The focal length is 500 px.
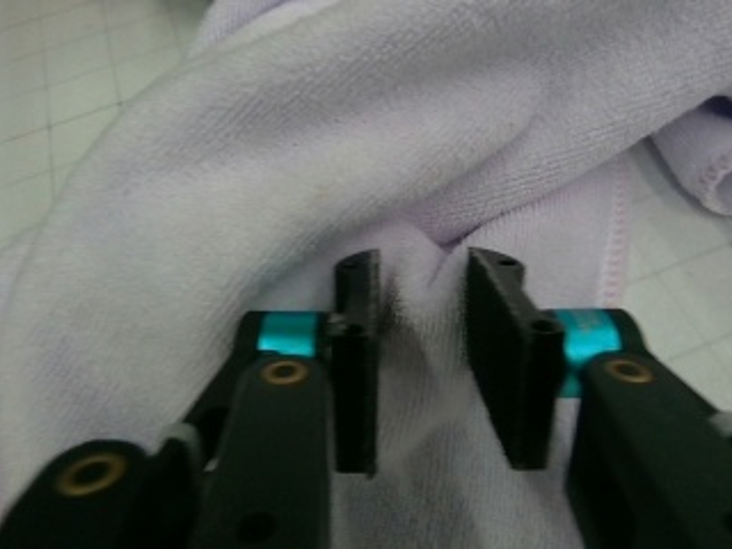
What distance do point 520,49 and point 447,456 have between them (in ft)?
0.28

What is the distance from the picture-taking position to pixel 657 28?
10.6cm

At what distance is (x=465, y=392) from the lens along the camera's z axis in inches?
3.76

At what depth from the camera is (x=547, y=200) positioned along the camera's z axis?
0.370 ft

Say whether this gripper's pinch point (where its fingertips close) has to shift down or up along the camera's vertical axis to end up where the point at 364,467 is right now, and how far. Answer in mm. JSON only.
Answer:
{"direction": "down", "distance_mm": 24}

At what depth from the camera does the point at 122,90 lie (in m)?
0.16

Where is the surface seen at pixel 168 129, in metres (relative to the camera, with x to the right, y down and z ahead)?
(-0.036, -0.026, 0.090)

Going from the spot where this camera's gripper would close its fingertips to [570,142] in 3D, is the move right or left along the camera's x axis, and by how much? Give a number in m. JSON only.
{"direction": "right", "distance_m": 0.036}

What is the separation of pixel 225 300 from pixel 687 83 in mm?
109

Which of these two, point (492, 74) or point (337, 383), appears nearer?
point (337, 383)

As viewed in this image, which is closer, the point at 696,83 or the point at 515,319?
the point at 515,319

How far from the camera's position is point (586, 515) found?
0.07m

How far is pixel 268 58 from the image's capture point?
8.9 cm

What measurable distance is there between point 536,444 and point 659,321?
0.06m

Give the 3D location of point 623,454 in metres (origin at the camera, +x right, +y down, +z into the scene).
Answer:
(0.030, 0.021, 0.057)

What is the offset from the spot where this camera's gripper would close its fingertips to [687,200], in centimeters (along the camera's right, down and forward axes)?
(7.1, -2.5, 1.2)

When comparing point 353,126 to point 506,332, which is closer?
point 506,332

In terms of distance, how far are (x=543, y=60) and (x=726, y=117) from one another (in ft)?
0.18

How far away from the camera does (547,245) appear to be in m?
0.11

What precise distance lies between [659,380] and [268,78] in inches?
3.11

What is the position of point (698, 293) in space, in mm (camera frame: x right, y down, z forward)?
(77, 5, 113)

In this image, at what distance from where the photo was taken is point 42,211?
0.14 metres

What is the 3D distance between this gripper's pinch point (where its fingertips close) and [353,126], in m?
0.04

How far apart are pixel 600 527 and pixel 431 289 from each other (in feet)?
0.17

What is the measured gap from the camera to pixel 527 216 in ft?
0.36
